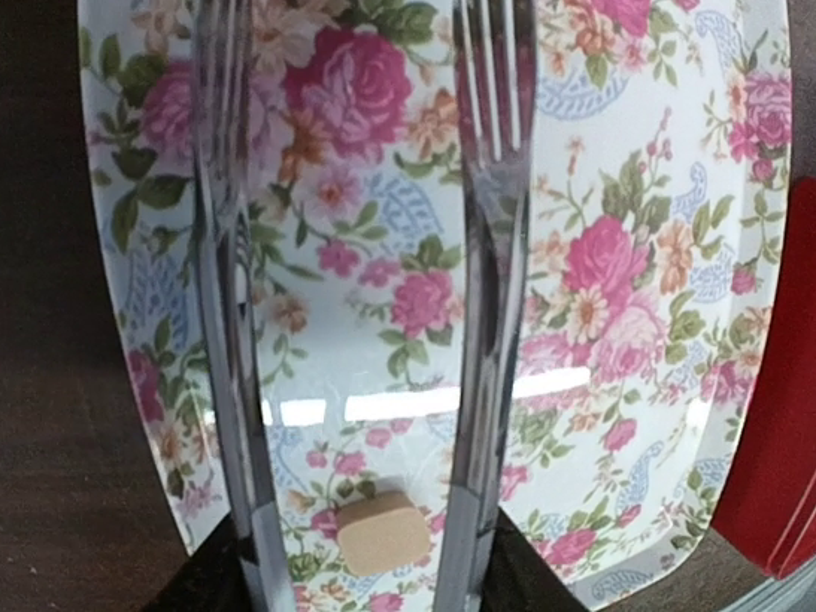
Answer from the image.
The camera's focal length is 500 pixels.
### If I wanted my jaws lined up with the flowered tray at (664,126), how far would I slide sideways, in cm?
Maybe 9.2 centimetres right.

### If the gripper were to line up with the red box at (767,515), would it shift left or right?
From what I can see, right.

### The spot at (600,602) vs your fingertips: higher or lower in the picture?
The spot at (600,602) is lower in the picture.

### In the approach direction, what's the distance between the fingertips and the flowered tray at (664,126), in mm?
Roughly 75 millimetres.

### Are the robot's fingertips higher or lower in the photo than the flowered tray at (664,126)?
In the photo, the robot's fingertips appear lower than the flowered tray at (664,126).

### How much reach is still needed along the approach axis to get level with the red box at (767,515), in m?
0.035 metres in the pointing direction.

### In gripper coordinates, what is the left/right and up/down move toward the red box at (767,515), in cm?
It's 18.2 centimetres right and 7.8 centimetres down.

